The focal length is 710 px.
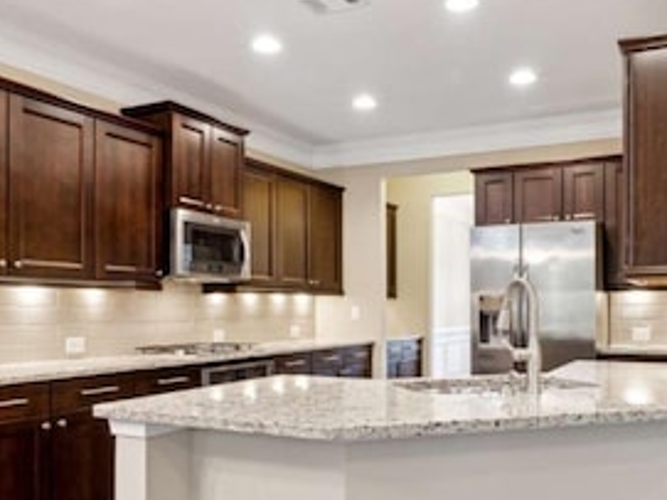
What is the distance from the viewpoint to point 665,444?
232 centimetres

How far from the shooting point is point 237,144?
527 centimetres

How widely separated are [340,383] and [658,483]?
1.22m

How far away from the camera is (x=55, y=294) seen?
424cm

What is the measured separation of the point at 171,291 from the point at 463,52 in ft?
8.47

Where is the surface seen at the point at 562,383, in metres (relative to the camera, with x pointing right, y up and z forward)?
(0.93, -0.54, 2.80)

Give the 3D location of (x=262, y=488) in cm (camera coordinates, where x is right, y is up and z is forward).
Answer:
(-22, -75, 220)

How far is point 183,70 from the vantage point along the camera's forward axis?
470cm

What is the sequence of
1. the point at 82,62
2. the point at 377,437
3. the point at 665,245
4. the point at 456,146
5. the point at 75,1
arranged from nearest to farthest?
the point at 377,437
the point at 665,245
the point at 75,1
the point at 82,62
the point at 456,146

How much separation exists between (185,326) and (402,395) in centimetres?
303

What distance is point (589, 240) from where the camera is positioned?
5.18 metres

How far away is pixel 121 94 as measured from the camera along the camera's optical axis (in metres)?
4.80

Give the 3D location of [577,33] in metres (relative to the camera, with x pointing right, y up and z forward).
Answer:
(1.37, 1.21, 3.93)

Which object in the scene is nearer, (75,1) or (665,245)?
(665,245)

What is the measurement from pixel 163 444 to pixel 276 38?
260 cm

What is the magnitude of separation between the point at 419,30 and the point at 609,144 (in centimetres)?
234

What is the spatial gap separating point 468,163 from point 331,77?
186cm

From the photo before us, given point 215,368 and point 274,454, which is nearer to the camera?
point 274,454

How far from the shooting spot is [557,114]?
5540 mm

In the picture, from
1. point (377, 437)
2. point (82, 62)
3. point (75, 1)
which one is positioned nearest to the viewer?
point (377, 437)

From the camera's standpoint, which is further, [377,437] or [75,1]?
[75,1]

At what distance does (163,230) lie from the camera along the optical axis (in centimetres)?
465

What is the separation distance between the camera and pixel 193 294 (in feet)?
17.4
